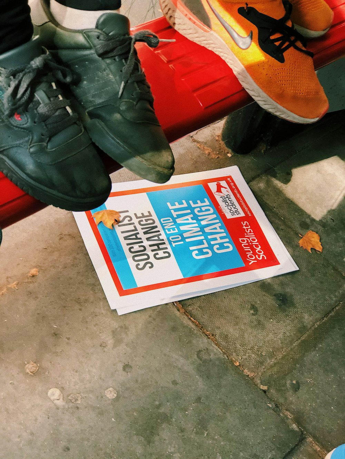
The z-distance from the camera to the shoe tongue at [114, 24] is 102.4 cm.
